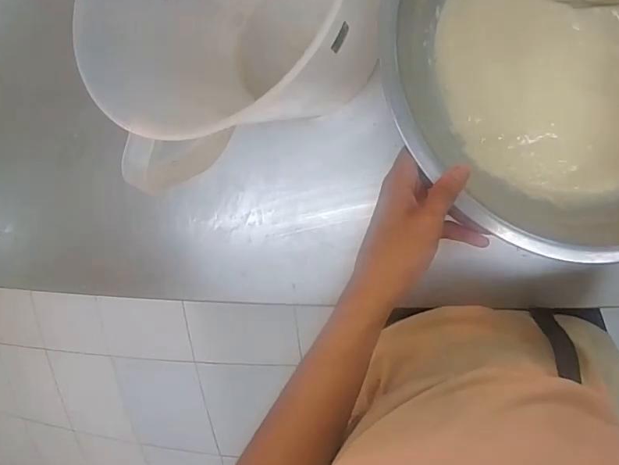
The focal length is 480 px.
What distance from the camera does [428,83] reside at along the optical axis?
0.455 meters

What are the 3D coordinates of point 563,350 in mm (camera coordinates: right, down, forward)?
(234, 112, 395)

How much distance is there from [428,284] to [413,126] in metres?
0.273

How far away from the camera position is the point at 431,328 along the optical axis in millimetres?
486

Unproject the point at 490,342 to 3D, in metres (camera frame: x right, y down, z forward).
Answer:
(0.173, 0.108, 0.434)

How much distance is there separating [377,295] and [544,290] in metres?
0.333

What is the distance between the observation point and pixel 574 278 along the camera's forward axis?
0.567 m

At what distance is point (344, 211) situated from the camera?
533 millimetres

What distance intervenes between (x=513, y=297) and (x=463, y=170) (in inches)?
11.14

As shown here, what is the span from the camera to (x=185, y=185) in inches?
22.90

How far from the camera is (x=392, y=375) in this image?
0.434 m

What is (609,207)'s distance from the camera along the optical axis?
42.6cm

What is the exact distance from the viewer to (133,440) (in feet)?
5.886

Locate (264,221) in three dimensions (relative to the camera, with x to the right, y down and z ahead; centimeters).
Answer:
(-5.3, -1.3, 55.9)

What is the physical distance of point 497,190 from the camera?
453 mm
